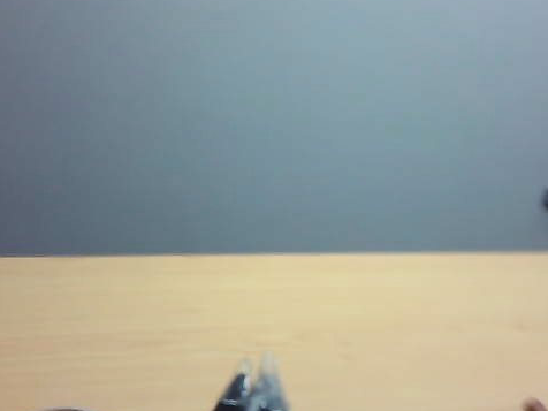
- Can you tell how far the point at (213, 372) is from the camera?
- About 57.6 cm
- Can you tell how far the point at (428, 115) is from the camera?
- About 104.2 cm
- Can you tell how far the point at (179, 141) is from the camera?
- About 95.1 cm
